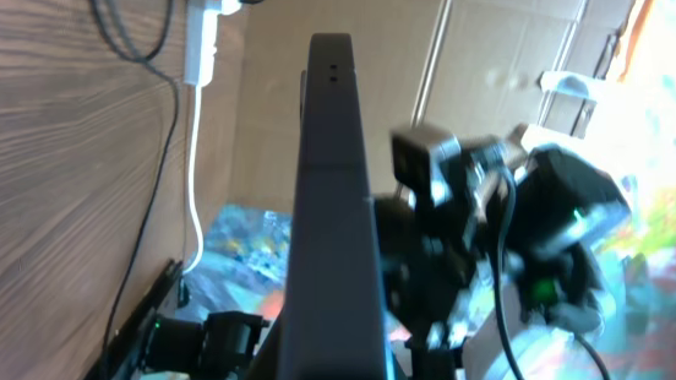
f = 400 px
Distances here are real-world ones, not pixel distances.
A straight line from the spot at (236, 83) to the spot at (383, 54) would be 34.9 cm long.
The spot at (43, 309) lies at roughly 31.9 cm from the camera.
In camera coordinates, the spot at (409, 80) has a depth of 95.6 cm.
Looking through the camera, the spot at (113, 41) is about 34.7 cm away.
